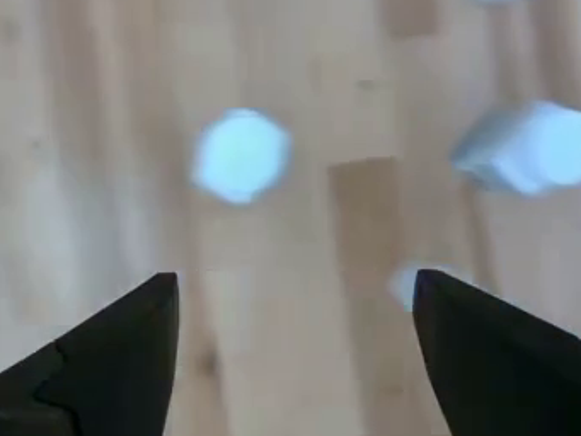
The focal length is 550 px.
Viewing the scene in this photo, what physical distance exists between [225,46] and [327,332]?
198 millimetres

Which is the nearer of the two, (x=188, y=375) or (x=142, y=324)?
(x=142, y=324)

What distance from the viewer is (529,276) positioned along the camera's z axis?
1.257 feet

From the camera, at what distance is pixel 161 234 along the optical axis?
35.3 cm

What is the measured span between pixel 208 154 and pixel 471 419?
20.7cm

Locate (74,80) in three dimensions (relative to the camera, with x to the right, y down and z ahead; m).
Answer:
(-0.139, -0.088, 0.340)

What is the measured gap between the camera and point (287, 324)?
1.205 ft

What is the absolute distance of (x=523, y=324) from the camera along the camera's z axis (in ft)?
0.270

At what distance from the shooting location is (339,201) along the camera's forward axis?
36.5cm

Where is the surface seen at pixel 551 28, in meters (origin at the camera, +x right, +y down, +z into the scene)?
(0.171, -0.125, 0.373)

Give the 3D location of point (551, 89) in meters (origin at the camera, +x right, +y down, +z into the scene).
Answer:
(0.171, -0.085, 0.376)

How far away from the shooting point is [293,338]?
36.8cm

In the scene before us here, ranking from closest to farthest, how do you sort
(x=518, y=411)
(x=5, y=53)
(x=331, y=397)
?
(x=518, y=411)
(x=5, y=53)
(x=331, y=397)

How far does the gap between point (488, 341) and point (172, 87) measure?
0.303m

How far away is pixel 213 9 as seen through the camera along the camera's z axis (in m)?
0.347

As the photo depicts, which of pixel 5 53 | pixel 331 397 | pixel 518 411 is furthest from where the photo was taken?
pixel 331 397

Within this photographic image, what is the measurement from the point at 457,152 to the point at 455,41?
7.2cm

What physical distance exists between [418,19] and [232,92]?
0.427 ft

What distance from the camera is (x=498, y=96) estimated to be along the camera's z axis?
372 millimetres

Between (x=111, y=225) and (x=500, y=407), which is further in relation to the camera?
(x=111, y=225)

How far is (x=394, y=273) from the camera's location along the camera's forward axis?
373 millimetres

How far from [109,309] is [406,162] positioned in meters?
0.305

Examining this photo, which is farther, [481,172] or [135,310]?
[481,172]
